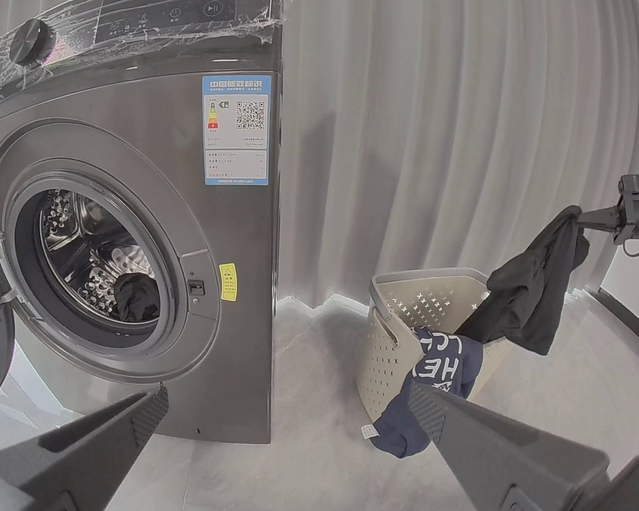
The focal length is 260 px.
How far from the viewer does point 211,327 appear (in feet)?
1.116

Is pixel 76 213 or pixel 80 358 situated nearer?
pixel 80 358

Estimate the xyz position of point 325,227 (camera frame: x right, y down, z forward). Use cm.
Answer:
(2.0, -9.6, 87.1)

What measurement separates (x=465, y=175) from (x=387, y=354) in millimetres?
777

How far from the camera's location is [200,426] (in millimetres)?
459

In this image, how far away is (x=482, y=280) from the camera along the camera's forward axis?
696 millimetres

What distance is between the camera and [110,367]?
371 millimetres

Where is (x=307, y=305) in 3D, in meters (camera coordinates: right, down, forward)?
(-0.046, 0.207, 1.052)

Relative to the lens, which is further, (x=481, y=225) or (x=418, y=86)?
(x=481, y=225)

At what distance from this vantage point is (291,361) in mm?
793

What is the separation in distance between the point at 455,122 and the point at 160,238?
3.038ft

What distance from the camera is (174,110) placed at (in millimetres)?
210

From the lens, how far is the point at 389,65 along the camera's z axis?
707mm

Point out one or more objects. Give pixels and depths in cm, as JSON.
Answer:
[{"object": "dark cloth", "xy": [136, 297], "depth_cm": 44.5}, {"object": "washing machine", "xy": [136, 207], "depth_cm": 25.8}]

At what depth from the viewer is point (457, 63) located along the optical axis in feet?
2.265

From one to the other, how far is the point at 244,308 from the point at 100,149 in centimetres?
26.6

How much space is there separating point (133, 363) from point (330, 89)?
84.3 cm

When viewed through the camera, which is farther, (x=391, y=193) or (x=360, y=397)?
(x=391, y=193)
